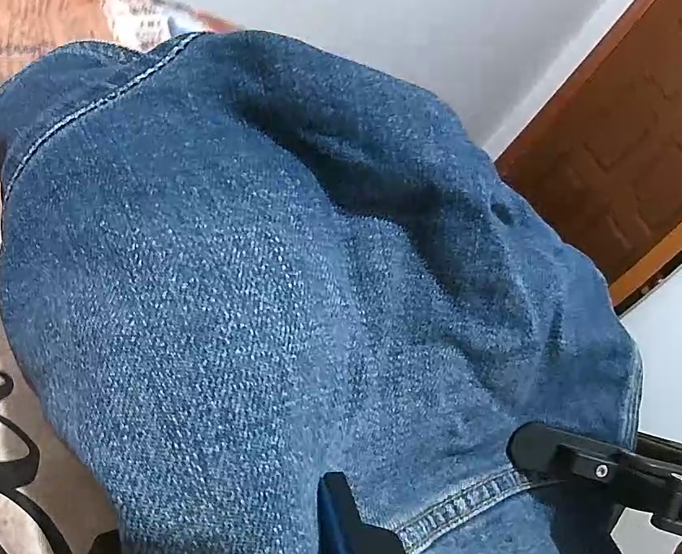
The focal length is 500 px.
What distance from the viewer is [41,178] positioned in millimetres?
105

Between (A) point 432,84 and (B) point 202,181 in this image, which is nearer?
(B) point 202,181

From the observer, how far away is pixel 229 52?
13.4 centimetres

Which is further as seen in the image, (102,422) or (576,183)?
(576,183)

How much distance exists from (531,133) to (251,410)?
2.169 metres

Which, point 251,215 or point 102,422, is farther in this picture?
point 251,215

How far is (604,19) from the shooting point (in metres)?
1.678

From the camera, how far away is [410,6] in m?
1.416

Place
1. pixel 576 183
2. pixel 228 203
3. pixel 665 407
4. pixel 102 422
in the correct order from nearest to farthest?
pixel 102 422 → pixel 228 203 → pixel 665 407 → pixel 576 183

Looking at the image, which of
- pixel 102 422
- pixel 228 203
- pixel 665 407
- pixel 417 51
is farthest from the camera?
pixel 417 51

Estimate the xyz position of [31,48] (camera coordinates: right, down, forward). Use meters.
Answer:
(-0.273, -0.231, 0.372)

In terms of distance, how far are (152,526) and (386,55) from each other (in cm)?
167.4

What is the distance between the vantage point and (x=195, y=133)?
0.120 m

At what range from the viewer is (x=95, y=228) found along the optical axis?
97 mm

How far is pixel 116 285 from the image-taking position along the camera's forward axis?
91mm

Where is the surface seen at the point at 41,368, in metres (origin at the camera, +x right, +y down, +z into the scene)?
(-0.060, 0.017, 0.087)

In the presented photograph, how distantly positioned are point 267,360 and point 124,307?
0.097 ft

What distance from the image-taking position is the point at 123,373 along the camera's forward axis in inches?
3.31

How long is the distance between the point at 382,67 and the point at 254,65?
1.597 m

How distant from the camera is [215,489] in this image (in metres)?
0.077

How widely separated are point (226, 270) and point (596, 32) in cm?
222.8

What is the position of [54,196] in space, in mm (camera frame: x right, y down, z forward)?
(-65, -21, 102)

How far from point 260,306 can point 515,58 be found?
2027 mm
